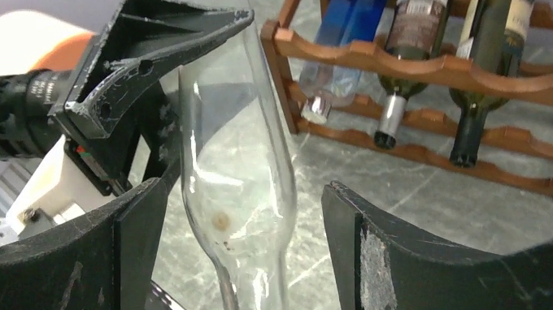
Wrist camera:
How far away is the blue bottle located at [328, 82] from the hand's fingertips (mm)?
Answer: around 339 mm
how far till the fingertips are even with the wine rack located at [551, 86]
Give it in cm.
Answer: around 17.1 cm
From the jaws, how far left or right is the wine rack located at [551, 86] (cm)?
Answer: right: 28.0 cm
